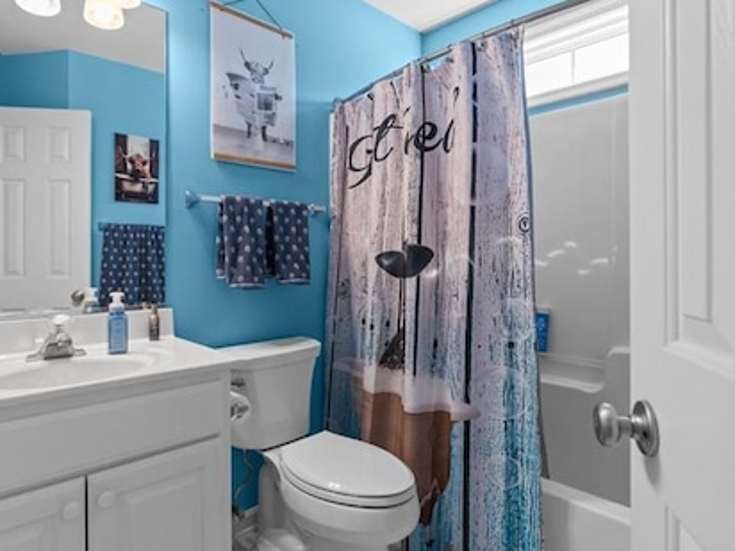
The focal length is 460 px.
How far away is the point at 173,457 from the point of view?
1109 mm

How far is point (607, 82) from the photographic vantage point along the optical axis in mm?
1982

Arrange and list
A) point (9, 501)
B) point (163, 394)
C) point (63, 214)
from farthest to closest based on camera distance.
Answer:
point (63, 214) > point (163, 394) > point (9, 501)

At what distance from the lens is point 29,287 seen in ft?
4.20

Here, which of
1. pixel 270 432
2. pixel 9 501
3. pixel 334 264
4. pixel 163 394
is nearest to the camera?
pixel 9 501

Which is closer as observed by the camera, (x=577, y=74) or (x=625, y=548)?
(x=625, y=548)

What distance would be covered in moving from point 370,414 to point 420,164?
95 centimetres

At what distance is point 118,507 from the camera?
1.01m

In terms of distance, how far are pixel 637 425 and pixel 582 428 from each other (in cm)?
161

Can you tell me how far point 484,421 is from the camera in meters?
1.55

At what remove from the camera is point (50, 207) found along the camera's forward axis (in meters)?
1.32

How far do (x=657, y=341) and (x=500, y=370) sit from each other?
906 mm

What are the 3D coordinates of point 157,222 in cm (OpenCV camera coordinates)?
(-76, -19, 155)

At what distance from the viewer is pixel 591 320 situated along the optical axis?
2.09m

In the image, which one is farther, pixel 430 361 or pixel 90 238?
pixel 430 361

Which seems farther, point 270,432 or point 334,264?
point 334,264

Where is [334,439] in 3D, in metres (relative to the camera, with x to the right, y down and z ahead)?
(-0.13, 0.58, 1.62)

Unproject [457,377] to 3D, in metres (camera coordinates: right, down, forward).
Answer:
(0.28, 0.34, 1.59)

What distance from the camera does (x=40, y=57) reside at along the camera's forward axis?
129 cm

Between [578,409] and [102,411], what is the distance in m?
1.88

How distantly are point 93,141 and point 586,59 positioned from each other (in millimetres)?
2183

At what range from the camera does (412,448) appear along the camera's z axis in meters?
1.68

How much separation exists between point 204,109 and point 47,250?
765mm
